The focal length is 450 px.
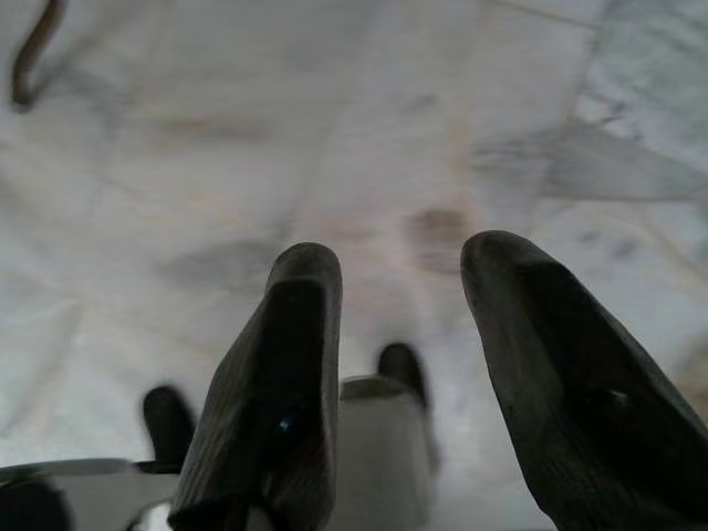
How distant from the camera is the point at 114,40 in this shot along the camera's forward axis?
31.18 inches

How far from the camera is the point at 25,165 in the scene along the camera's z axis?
2.539 feet

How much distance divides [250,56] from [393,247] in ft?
1.44

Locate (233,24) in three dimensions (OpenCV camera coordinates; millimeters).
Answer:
(-219, -426, 794)

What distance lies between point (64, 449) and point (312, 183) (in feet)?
1.81

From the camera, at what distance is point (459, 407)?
23.91 inches

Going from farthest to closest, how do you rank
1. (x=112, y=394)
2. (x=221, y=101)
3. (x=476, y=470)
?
(x=221, y=101) → (x=112, y=394) → (x=476, y=470)

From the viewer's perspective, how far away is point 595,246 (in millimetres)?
624

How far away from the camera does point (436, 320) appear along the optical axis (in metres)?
0.62

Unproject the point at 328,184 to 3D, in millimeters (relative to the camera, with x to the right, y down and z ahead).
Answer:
(-42, -118, 673)

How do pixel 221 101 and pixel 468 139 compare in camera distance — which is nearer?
pixel 468 139

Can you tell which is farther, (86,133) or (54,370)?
(86,133)

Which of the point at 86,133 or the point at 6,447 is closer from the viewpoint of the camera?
the point at 6,447

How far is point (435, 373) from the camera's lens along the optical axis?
616 mm

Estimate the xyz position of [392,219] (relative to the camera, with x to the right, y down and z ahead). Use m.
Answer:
(0.052, -0.062, 0.646)

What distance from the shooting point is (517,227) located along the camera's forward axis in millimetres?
633

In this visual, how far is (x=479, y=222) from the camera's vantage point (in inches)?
25.03

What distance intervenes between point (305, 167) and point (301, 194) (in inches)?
1.78

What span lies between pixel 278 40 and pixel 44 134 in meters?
0.44

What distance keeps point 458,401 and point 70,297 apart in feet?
2.01

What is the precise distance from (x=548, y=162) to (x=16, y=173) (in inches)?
34.61

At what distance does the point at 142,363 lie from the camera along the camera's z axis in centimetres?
67.0

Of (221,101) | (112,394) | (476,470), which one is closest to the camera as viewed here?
(476,470)
